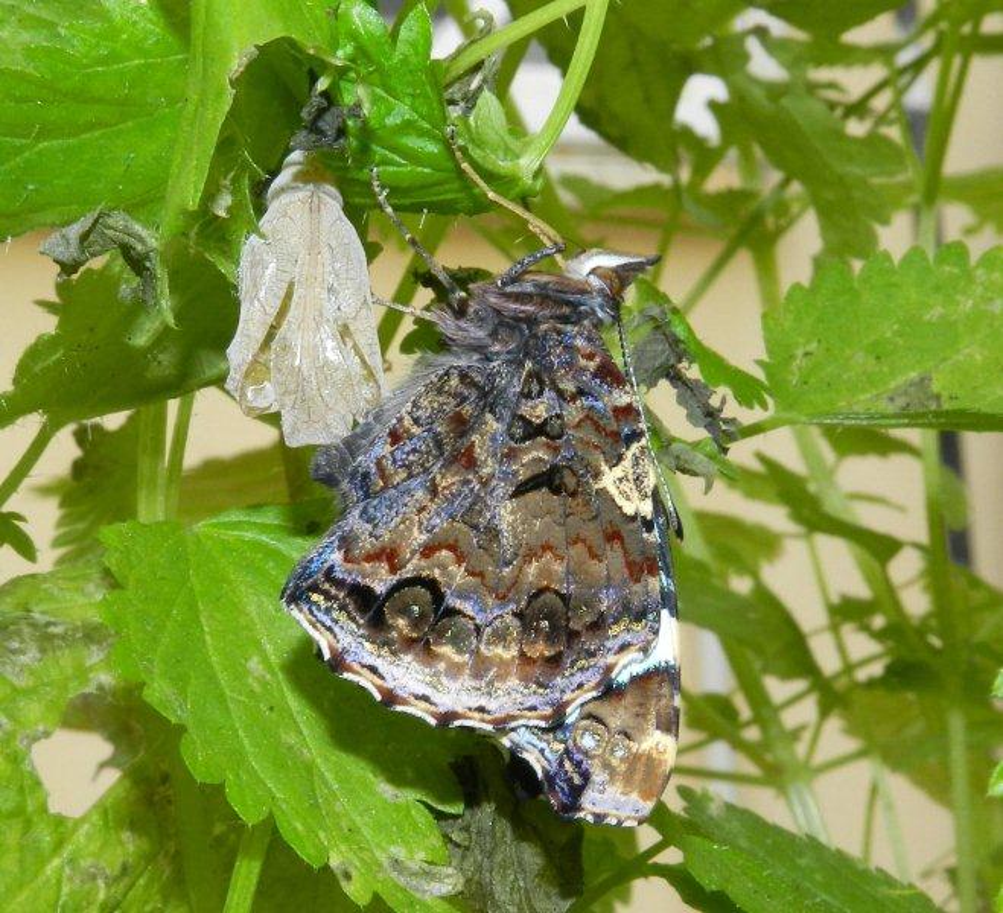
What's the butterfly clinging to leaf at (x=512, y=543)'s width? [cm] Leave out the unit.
2.7
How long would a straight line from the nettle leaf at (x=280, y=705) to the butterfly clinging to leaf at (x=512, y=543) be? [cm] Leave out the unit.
2.0
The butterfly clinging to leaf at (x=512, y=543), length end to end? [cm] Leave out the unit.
3.8
